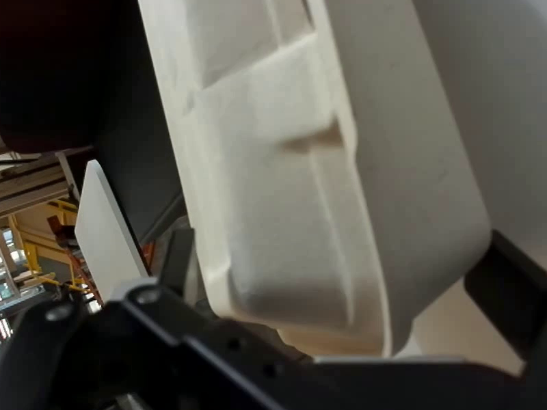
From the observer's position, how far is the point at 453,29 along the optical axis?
0.700ft

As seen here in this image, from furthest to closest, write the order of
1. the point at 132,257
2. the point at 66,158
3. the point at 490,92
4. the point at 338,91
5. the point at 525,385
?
the point at 66,158 → the point at 132,257 → the point at 490,92 → the point at 338,91 → the point at 525,385

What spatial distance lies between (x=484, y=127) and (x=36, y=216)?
3772 mm

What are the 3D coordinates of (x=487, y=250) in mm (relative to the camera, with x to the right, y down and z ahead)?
(61, 13, 151)

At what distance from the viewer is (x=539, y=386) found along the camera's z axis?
8.4 cm

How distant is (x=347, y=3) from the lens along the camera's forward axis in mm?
134

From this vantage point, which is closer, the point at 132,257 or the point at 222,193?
the point at 222,193

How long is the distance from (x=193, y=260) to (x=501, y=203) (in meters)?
0.144

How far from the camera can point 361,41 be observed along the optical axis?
13.3 cm

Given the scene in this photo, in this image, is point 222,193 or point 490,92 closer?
point 222,193

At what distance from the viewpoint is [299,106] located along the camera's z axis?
0.432ft

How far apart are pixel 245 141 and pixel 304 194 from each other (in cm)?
2.3

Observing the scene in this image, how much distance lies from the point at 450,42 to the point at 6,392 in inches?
8.13

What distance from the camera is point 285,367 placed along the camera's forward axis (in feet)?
0.285

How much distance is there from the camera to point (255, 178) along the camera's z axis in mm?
137

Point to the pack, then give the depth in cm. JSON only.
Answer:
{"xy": [271, 175], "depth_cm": 13.5}

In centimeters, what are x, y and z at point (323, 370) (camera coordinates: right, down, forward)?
(0.9, 3.1, 9.4)

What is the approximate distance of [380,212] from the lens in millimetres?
126
